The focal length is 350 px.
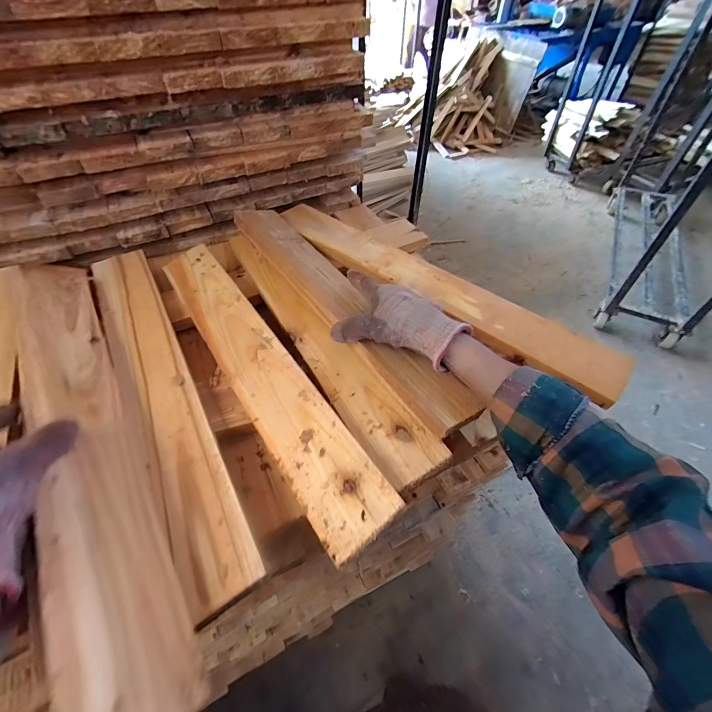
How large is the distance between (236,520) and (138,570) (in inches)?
2.84

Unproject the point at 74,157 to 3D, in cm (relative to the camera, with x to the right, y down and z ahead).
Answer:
(-37.5, -26.4, 46.2)

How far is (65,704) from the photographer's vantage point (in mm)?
189

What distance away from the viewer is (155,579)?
25.1 cm

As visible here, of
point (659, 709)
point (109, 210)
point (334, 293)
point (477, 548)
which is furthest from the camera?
point (477, 548)

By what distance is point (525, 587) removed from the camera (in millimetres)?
1161

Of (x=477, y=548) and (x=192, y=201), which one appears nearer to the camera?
(x=192, y=201)

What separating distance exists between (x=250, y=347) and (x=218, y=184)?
34.4cm

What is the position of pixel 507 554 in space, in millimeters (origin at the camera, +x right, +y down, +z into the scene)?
(543, 712, 1243)

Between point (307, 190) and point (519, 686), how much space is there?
1430 millimetres

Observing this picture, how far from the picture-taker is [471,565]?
3.966 ft

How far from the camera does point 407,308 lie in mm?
358

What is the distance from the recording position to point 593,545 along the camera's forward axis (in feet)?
0.888

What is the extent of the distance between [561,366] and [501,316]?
0.314ft

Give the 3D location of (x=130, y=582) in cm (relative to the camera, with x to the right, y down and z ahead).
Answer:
(-15.8, 15.8, 24.3)

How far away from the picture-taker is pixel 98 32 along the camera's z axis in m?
0.420

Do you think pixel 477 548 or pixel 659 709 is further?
pixel 477 548

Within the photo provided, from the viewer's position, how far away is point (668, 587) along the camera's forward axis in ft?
0.694

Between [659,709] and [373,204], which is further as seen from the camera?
[373,204]

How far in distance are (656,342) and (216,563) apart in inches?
100.20

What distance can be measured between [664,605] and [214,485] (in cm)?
33.2

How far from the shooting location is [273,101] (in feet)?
1.728

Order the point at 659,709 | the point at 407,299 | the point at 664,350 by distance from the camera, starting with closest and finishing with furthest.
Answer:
the point at 659,709, the point at 407,299, the point at 664,350
